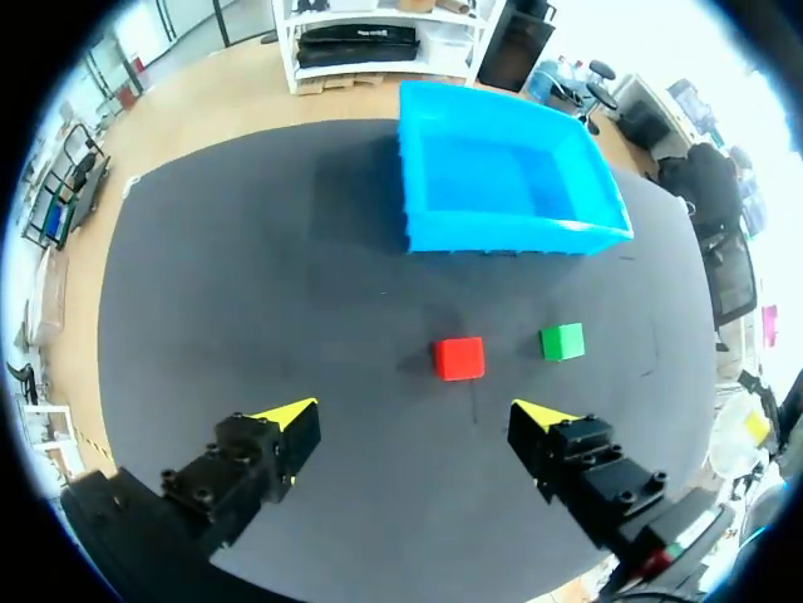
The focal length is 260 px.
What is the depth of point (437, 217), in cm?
16.1
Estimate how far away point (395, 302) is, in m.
0.22
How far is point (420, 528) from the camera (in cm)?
18.2
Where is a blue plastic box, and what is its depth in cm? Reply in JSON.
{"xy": [506, 175], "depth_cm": 25.7}
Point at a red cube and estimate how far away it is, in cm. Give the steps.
Location: (458, 357)
Edges: (457, 338), (461, 379)
Span in the image = sqrt((461 - 457)^2 + (379 - 338)^2) = 41 px
True span ≈ 3.1 cm
Depth = focal length * true span / span in the image = 260 * 3.1 / 41 = 19.7 cm
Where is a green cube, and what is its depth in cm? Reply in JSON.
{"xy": [561, 342], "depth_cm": 20.2}
